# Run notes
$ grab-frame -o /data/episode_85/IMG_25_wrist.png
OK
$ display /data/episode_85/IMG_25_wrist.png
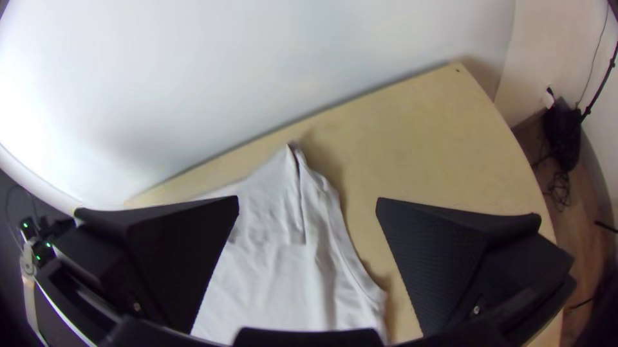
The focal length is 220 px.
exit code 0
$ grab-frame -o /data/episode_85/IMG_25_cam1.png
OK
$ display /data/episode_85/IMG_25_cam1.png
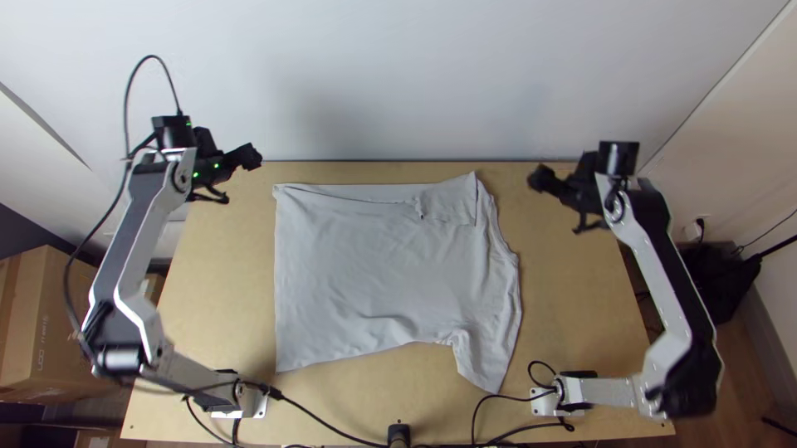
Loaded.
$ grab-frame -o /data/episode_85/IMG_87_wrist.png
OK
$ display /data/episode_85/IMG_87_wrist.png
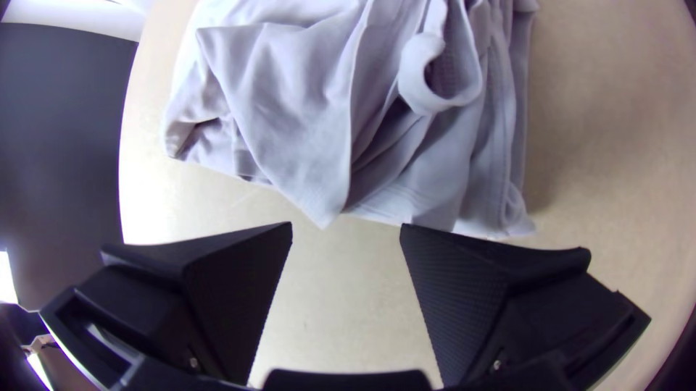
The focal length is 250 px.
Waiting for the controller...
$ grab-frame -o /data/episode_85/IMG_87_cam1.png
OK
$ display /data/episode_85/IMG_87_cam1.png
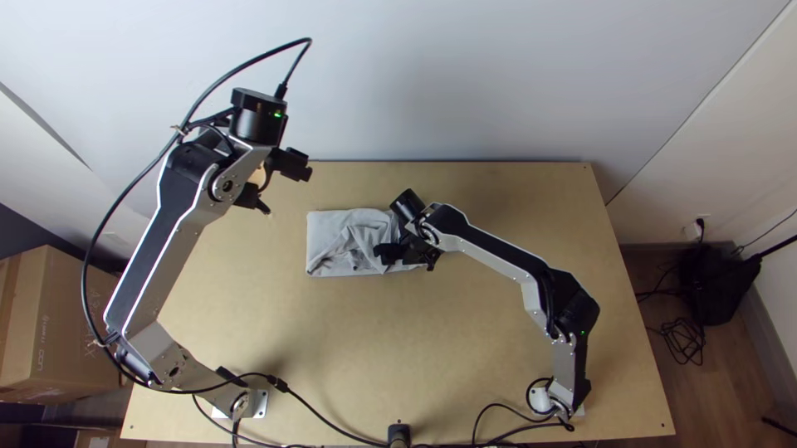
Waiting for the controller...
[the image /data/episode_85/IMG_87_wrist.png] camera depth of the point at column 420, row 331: 15.0 cm
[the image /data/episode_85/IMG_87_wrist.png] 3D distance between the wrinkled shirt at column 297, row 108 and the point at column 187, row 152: 16.7 cm
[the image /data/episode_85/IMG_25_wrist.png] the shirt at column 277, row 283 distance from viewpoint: 30.8 cm
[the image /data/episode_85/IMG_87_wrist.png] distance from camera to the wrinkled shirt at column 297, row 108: 12.5 cm
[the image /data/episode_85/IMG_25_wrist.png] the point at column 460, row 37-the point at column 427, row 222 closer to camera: the point at column 427, row 222
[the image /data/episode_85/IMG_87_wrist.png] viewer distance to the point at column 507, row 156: 9.9 cm
